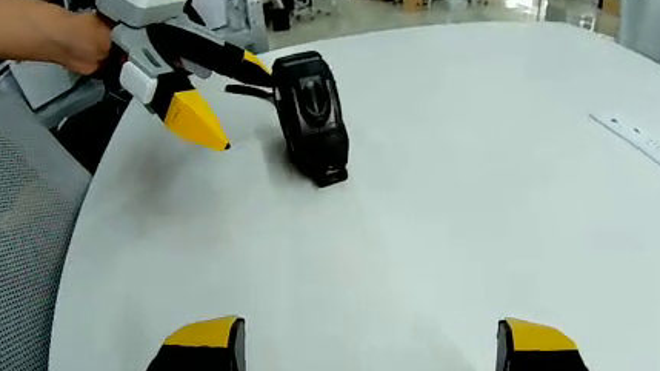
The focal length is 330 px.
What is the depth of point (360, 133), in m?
0.309
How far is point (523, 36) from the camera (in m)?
0.607
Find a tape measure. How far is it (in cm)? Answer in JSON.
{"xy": [311, 116], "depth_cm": 23.9}
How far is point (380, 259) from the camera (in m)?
0.192
